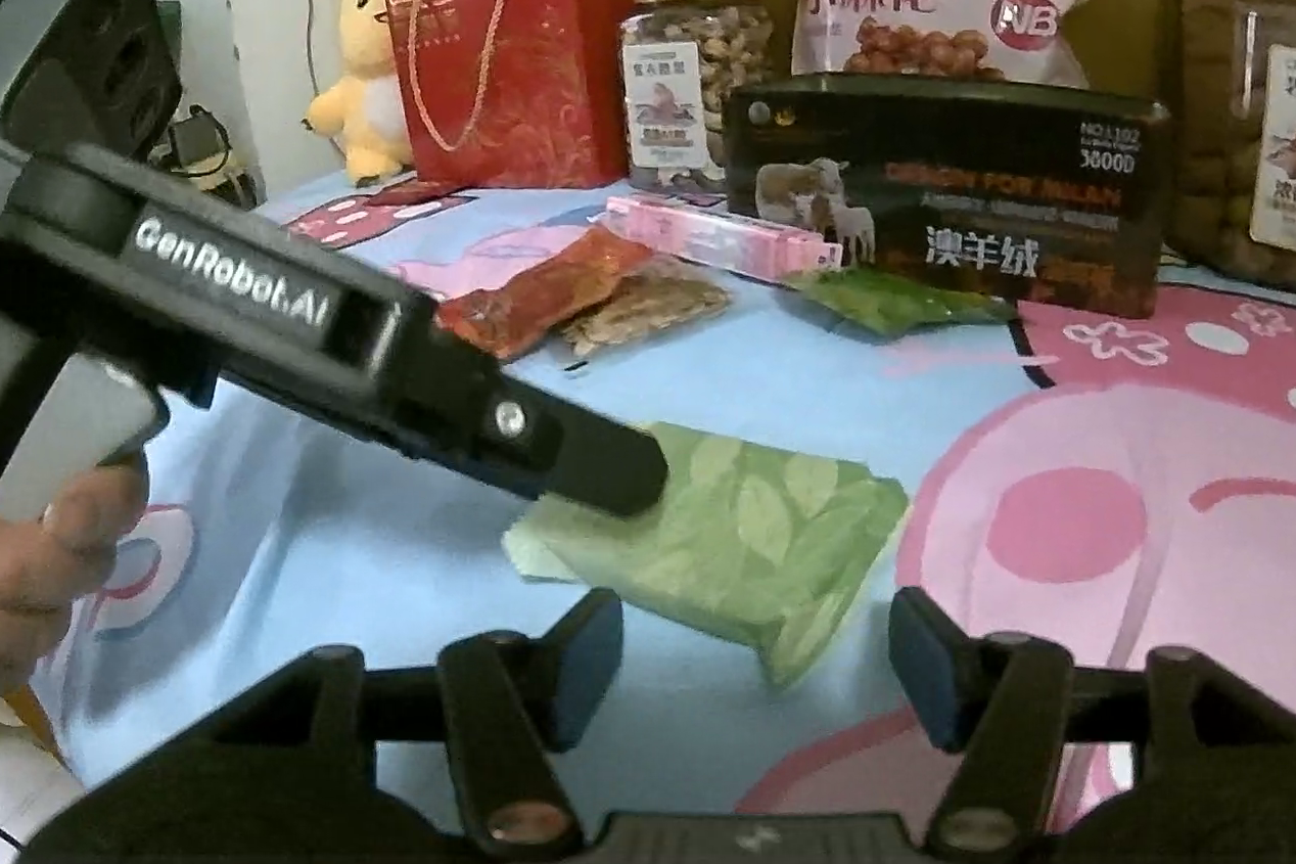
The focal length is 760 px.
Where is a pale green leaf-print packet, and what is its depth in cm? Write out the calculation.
Position in the image: (731, 535)
Endpoints: (664, 617), (741, 440)
Size in the image = √((741 - 664)² + (617 - 440)²) = 193 px
Physical size ≈ 4.3 cm
Depth = focal length × physical size / size in the image = 760 × 4.3 / 193 = 16.9 cm
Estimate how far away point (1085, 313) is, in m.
0.29
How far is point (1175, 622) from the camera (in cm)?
15.4
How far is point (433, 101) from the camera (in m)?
0.54
